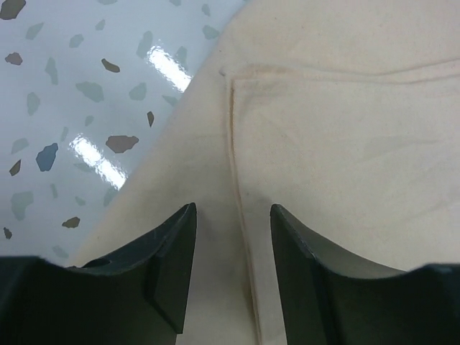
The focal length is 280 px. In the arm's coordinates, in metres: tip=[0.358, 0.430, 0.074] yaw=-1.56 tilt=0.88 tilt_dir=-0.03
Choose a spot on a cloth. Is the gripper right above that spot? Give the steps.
Cloth: pixel (284, 54)
Where the gripper would land: (231, 206)
Offset right in the image ≈ 0.035 m
Offset up in the image ≈ 0.100 m
Image right, in the arm's axes = (cos(yaw), sin(yaw)) = (cos(-1.56), sin(-1.56)) = (0.011, -1.000)
Image up, in the arm's axes = (-sin(yaw), cos(yaw)) = (1.000, 0.011)
Move = offset right · image right + offset up · image up = 0.035 · (0.011, -1.000) + 0.100 · (1.000, 0.011) = (0.100, -0.034) m
Goal = tip + move = (0.358, 0.430) + (0.100, -0.034) = (0.458, 0.396) m
Distance to move = √(0.100² + (-0.034)²) = 0.106 m
Lined up (within 0.02 m)? 0.106 ≥ 0.02, so no
